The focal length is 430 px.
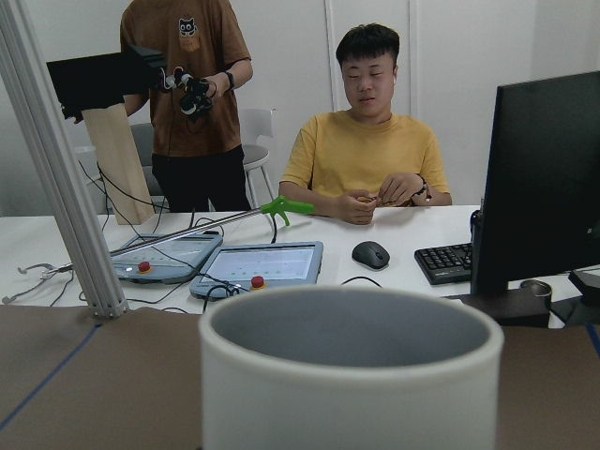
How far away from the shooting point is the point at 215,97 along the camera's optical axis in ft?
5.09

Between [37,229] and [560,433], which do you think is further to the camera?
[37,229]

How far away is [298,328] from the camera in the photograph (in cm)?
16.2

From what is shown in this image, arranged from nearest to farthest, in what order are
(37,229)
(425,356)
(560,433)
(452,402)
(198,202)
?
(452,402) → (425,356) → (560,433) → (37,229) → (198,202)

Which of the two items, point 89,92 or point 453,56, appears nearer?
point 89,92

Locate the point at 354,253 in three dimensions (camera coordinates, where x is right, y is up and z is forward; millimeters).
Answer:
(135, -76, 1088)

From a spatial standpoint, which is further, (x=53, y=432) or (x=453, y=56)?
(x=453, y=56)

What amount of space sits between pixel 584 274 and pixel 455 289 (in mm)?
238

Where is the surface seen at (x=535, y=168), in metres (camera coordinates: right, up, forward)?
(0.331, 0.078, 0.611)

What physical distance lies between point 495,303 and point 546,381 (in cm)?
21.5

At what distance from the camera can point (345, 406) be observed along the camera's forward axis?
97 millimetres

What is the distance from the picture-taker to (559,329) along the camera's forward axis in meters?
0.63

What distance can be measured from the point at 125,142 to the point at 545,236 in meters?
1.24

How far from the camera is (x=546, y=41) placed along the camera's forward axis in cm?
212.1

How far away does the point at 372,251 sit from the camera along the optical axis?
1055 millimetres

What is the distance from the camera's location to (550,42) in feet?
6.95

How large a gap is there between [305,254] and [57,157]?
595mm

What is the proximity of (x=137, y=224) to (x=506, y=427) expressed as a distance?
129.9 centimetres

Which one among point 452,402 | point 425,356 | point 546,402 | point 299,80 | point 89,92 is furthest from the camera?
point 299,80

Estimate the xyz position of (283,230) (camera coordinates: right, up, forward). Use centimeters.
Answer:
(-5.3, -2.0, 130.0)

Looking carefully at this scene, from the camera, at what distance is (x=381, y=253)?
105.2 centimetres

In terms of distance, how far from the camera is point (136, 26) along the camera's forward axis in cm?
173.9

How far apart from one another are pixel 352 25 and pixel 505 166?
1.93 m
